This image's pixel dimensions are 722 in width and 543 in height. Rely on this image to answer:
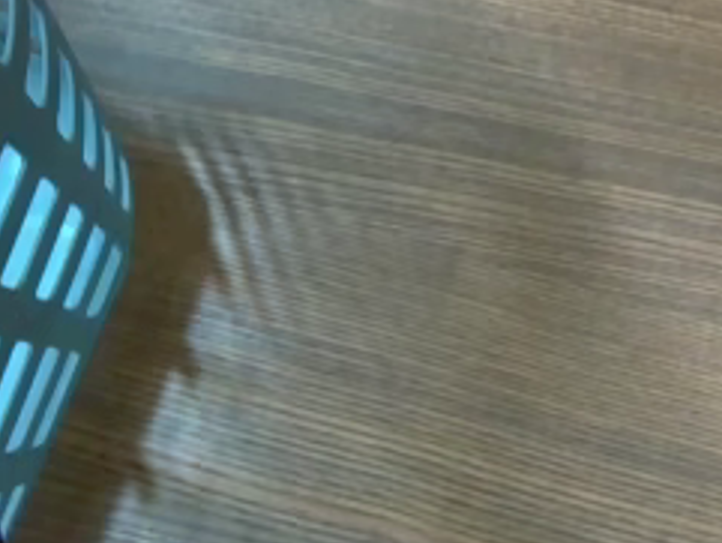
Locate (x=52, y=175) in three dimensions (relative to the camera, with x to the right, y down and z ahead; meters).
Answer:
(-0.069, -0.022, 0.231)

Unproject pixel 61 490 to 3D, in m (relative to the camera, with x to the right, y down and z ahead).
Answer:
(-0.092, 0.068, 0.326)

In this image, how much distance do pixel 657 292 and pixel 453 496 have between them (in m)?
0.095

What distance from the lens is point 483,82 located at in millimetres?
339

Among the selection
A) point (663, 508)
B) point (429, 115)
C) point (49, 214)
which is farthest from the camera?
point (429, 115)

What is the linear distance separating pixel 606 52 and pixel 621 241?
7.0 cm

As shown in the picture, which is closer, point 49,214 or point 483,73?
point 49,214

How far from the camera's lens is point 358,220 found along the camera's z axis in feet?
1.095

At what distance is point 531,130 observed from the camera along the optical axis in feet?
1.098

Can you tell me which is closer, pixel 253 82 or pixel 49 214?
pixel 49 214

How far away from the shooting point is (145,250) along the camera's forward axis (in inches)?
13.32

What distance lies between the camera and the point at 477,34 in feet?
1.124

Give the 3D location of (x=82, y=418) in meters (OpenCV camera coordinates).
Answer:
(-0.088, 0.046, 0.330)

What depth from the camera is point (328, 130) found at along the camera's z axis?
1.117ft

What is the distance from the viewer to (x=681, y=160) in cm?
32.9

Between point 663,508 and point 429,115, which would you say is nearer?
point 663,508

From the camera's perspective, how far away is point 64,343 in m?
0.293

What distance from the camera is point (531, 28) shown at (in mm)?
341

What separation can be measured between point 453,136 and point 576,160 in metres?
0.044

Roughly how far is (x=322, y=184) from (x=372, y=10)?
0.219 ft

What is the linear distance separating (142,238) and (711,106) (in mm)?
202

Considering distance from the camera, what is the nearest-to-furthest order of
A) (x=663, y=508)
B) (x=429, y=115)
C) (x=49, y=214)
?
(x=49, y=214), (x=663, y=508), (x=429, y=115)

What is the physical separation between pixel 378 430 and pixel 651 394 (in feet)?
0.295
